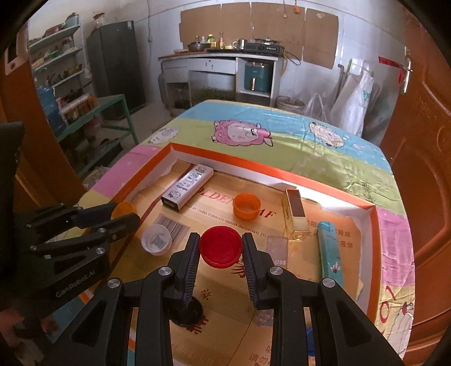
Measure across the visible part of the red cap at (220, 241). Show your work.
True span ~ 3.0 cm
Endpoints: (220, 225), (220, 268)
Span in pixels = 268 - 225 = 43 px
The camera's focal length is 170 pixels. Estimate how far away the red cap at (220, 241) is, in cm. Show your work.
Distance from the camera = focal length * true span / span in pixels = 170 * 3.0 / 43 = 11.9 cm
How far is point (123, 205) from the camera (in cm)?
16.2
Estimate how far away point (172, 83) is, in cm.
157.5
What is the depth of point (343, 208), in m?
0.179
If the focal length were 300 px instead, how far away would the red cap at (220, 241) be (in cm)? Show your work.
Distance from the camera = focal length * true span / span in pixels = 300 * 3.0 / 43 = 20.9 cm
